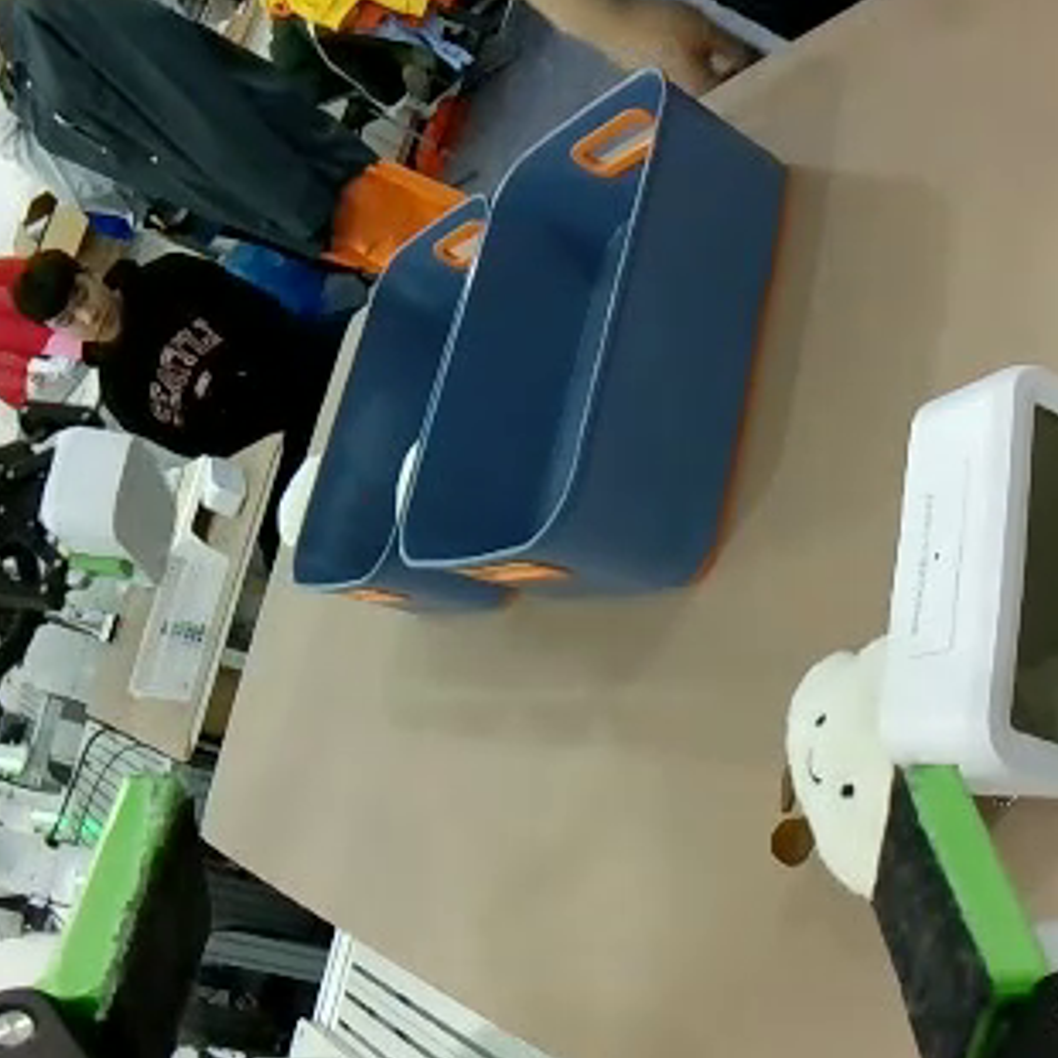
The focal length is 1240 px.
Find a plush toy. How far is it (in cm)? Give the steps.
Position in the image: (834, 759)
Opposite edges: (826, 863), (851, 653)
Apparent span = √((851 - 826)² + (863 - 653)²) = 211 px
Physical span ≈ 8.0 cm
Depth = focal length × physical span / apparent span = 1240 × 8.0 / 211 = 47.0 cm
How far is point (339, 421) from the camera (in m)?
0.935
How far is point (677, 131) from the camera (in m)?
0.620
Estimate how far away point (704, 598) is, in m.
0.612
